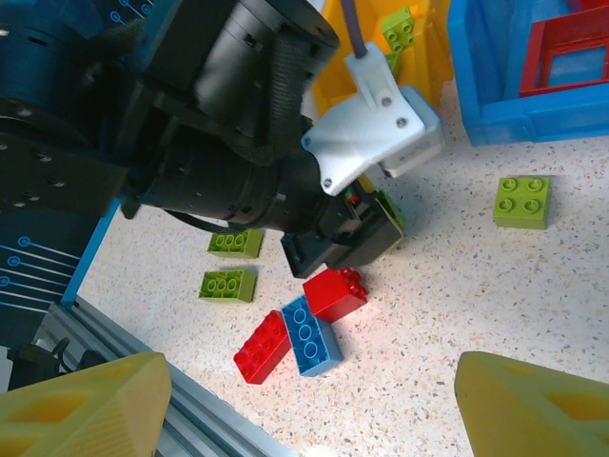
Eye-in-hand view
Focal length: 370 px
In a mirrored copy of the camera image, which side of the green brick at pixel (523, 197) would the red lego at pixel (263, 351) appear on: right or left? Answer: right
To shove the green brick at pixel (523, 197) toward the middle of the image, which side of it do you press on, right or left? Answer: right
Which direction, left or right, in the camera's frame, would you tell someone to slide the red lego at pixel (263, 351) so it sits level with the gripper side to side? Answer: right
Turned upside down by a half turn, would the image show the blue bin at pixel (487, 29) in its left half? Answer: yes
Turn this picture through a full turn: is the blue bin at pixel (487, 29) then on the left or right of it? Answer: right
